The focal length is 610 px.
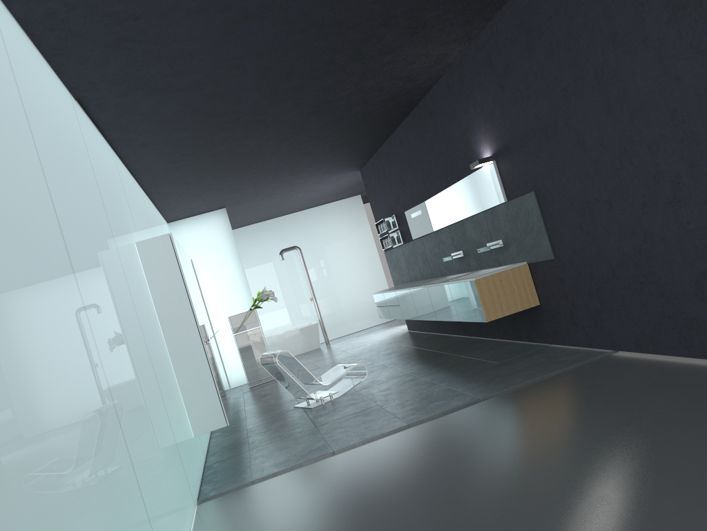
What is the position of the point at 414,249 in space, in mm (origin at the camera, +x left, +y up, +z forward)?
(-1163, 563, 11656)

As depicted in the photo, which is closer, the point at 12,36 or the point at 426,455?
the point at 12,36

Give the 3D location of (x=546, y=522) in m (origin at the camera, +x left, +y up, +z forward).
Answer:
(-1.02, -1.29, 3.24)

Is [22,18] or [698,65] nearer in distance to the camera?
[22,18]

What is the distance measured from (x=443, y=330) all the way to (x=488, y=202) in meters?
3.95

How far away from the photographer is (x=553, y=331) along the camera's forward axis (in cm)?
746

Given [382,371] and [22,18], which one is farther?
[382,371]

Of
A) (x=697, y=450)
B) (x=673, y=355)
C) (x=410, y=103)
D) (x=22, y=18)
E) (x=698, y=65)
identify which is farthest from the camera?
(x=410, y=103)

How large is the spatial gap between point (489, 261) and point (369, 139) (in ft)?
11.8

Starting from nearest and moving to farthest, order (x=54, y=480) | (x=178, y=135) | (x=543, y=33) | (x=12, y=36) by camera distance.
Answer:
(x=54, y=480) → (x=12, y=36) → (x=543, y=33) → (x=178, y=135)

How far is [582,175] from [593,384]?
6.66ft

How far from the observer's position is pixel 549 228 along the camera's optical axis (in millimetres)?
6853

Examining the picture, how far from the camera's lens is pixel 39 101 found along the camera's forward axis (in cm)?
400

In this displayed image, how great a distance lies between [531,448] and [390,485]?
1.05 metres

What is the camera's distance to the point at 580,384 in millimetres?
5596

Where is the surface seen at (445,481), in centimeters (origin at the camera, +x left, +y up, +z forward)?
(-64, -140, 424)

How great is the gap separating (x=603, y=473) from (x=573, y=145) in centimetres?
349

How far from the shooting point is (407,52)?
6.96 metres

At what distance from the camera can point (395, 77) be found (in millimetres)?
7777

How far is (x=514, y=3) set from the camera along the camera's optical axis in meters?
6.25

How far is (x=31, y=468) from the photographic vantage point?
2.09 metres

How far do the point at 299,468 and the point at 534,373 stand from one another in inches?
104

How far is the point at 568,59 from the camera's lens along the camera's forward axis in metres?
5.68
